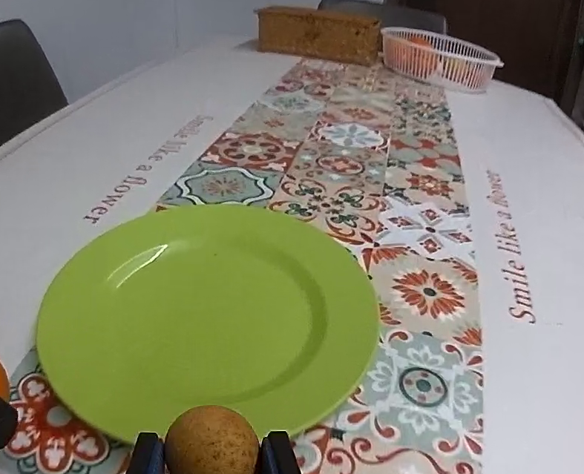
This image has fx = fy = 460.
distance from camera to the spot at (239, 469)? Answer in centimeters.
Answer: about 10.3 cm
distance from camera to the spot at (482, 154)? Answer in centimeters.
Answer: about 58.7 cm
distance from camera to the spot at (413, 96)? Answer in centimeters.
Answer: about 76.7 cm
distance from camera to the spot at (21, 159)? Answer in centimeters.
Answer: about 50.1 cm
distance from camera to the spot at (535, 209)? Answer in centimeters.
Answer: about 47.9 cm
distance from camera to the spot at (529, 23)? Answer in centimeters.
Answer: about 190.7 cm
